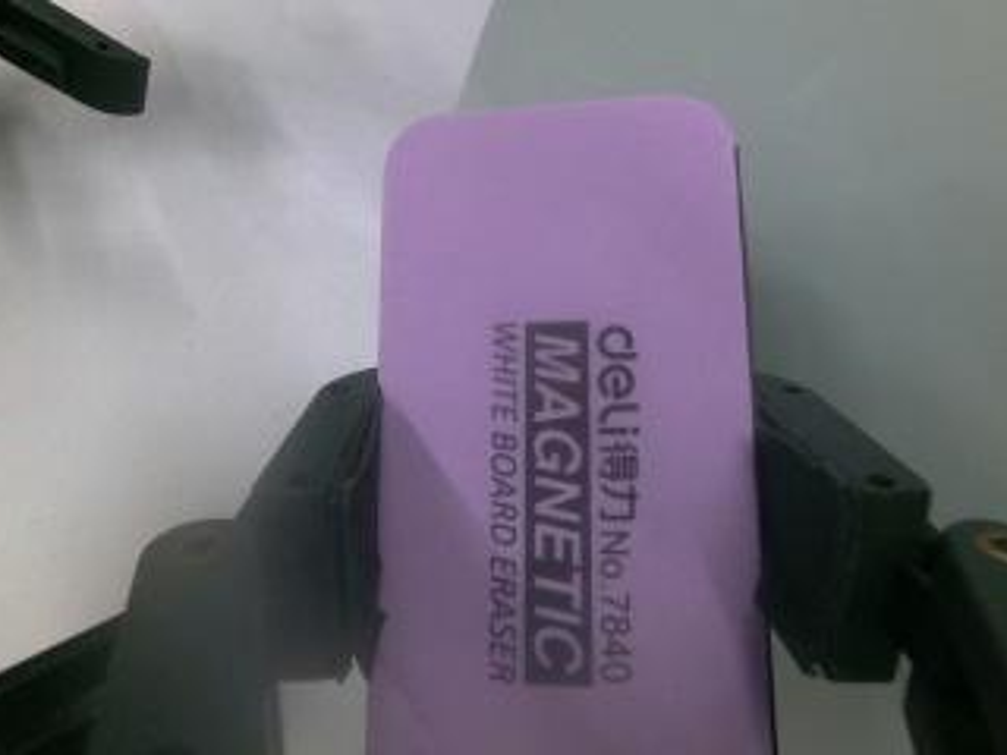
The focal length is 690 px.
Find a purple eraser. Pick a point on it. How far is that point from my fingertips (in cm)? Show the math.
Where the fingertips would meet: pixel (550, 416), depth: about 11.2 cm
Purple eraser: pixel (574, 637), depth: about 7.4 cm
Forward = object depth - fingertip depth = 7.4 - 11.2 = -3.8 cm
Right of the fingertips: about 0.0 cm
Down from the fingertips: about 2.2 cm
Straight-line distance = sqrt(forward^2 + right^2 + down^2) = sqrt((-3.8)^2 + 0.0^2 + 2.2^2) = 4.4 cm
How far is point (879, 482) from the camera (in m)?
0.07
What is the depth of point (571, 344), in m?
0.08
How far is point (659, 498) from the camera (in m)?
0.08
